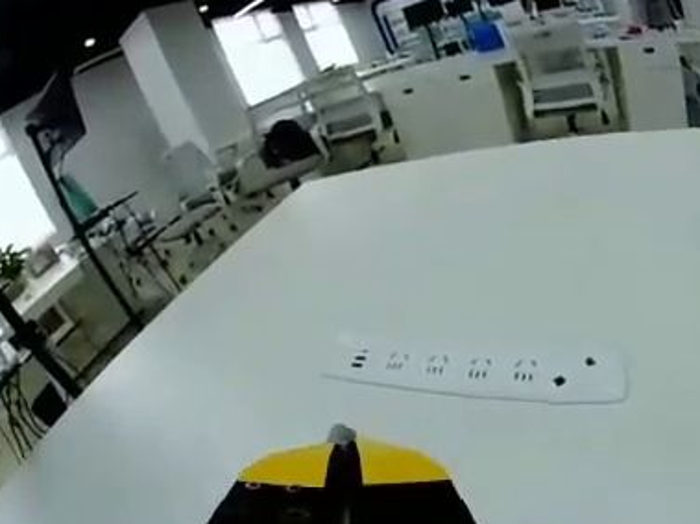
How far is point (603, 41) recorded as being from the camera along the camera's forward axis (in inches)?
68.24

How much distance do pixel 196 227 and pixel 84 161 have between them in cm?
227.9

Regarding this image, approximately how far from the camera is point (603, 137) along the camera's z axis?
25.25 inches

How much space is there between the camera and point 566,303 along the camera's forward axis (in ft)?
1.16

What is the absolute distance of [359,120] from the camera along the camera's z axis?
2.69 m

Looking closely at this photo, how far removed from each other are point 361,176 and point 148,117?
14.961ft

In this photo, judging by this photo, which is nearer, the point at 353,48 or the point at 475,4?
the point at 475,4

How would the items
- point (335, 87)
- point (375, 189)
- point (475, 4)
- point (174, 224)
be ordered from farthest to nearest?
point (475, 4) > point (174, 224) > point (335, 87) > point (375, 189)

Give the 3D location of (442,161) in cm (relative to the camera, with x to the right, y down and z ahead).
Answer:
(20.2, -21.9, 81.9)

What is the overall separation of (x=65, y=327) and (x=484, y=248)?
415.3cm

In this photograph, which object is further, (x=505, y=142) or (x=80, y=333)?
(x=80, y=333)

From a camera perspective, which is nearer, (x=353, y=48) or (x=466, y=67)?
(x=466, y=67)

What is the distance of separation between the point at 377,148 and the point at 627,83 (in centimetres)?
189.2

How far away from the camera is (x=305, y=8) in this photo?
5.60 meters

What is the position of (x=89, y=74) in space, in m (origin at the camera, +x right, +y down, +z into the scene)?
(-3.197, -2.361, 3.664)

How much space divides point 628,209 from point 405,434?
41.5cm

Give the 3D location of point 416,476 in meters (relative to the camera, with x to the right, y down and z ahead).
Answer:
(0.017, 0.053, 0.086)

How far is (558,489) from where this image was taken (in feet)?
0.68

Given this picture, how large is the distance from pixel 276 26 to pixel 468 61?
14.061ft

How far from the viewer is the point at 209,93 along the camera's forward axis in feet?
12.87

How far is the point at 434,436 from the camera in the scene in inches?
11.50

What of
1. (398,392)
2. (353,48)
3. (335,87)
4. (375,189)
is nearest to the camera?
(398,392)

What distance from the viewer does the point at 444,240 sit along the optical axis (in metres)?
0.55
